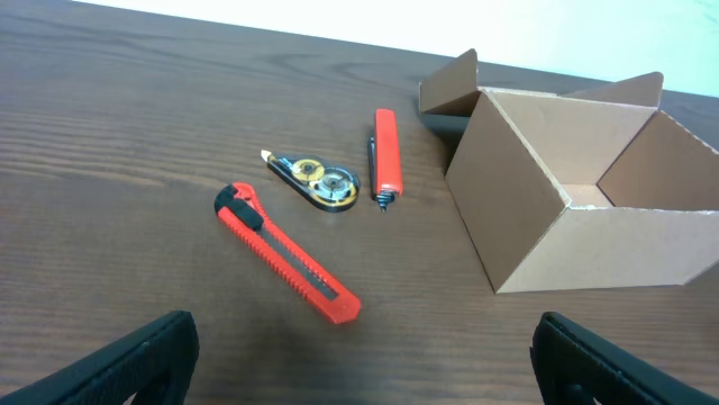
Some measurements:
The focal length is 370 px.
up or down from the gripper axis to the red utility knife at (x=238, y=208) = down
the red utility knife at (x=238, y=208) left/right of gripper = left
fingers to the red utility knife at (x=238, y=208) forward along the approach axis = 6.9 in
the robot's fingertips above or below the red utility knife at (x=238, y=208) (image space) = below
